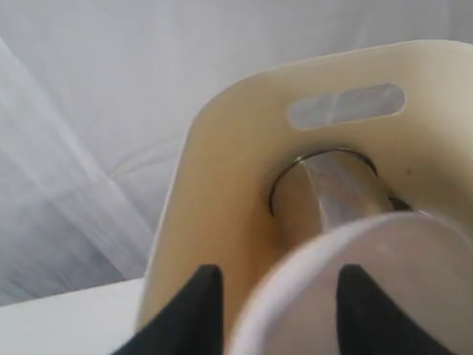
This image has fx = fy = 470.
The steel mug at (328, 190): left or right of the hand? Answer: Right, that's it.
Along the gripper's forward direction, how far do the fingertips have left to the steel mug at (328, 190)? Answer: 7.5 in more.
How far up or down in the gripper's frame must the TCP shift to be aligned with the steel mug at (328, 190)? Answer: The gripper should go 1.9 in down.
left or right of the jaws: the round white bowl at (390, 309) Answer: Right, judging by the image.
